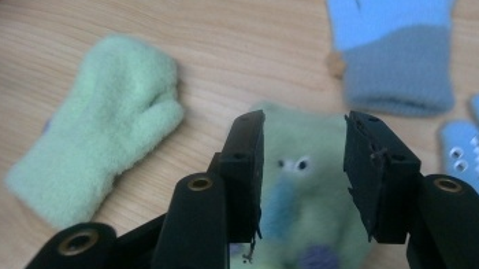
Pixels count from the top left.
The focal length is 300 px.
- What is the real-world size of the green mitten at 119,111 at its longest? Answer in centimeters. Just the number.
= 10.9
